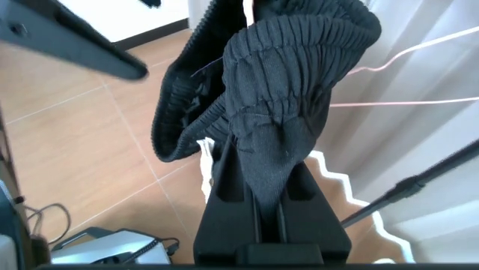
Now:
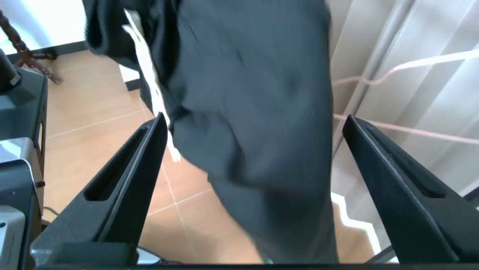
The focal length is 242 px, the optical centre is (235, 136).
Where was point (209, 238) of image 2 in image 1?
[197, 209]
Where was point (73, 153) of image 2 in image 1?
[33, 141]
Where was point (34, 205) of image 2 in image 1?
[19, 227]
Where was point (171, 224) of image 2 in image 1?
[156, 201]
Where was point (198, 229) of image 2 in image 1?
[185, 202]
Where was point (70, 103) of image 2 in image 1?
[15, 84]
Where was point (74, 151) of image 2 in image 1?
[33, 138]
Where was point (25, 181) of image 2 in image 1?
[0, 201]
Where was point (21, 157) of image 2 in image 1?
out of view
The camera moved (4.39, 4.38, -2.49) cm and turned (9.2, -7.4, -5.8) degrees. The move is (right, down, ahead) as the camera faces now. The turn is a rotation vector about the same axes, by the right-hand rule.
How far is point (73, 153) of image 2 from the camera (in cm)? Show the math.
Same point in image 1: (33, 141)
Lens distortion: small
With the camera's turn undone = (33, 141) rotated by (-9.2, 7.4, 5.8) degrees = (78, 161)
Parallax in y = 161 - 153 = 8 px, too small to triangulate
Depth by eye ~ 158.0 cm
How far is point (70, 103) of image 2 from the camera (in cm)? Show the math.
Same point in image 1: (15, 84)
Lens distortion: small
With the camera's turn undone = (15, 84) rotated by (-9.2, 7.4, 5.8) degrees = (74, 109)
Parallax in y = 109 - 103 = 6 px, too small to triangulate
Depth by eye ~ 191.0 cm
